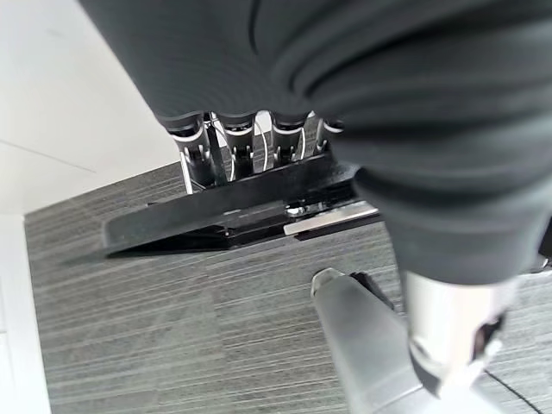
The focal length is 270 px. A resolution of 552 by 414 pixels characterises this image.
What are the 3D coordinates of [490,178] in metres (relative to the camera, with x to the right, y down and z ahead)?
(0.049, -0.010, 0.063)

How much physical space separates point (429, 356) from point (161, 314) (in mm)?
862

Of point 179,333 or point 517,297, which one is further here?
point 179,333

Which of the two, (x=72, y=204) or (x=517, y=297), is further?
(x=72, y=204)

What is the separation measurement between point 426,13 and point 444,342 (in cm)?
13.5

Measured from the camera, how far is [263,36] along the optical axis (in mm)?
54

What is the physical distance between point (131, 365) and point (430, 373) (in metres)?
0.998

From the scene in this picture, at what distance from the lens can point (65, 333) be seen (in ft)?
3.094

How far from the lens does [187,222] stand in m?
0.137

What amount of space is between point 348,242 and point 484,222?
648mm

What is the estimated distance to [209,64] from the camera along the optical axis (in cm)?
6.8

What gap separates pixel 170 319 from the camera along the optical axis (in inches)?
32.89

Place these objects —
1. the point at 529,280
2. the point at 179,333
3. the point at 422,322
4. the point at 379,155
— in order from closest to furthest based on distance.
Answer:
1. the point at 379,155
2. the point at 422,322
3. the point at 529,280
4. the point at 179,333

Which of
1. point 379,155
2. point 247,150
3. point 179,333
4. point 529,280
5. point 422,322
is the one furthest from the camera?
point 179,333

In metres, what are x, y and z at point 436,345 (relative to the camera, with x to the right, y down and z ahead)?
(0.076, 0.060, 0.131)

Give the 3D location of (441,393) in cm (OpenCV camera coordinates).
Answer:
(9.2, 9.8, 15.3)

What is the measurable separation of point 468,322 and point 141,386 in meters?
1.043

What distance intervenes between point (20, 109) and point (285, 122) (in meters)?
0.688

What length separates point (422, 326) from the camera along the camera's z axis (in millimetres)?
128

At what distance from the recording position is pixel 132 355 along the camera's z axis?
875 mm

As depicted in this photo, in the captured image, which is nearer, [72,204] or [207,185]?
[207,185]

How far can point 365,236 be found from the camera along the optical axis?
69.2 centimetres

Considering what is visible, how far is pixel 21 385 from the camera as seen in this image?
844mm
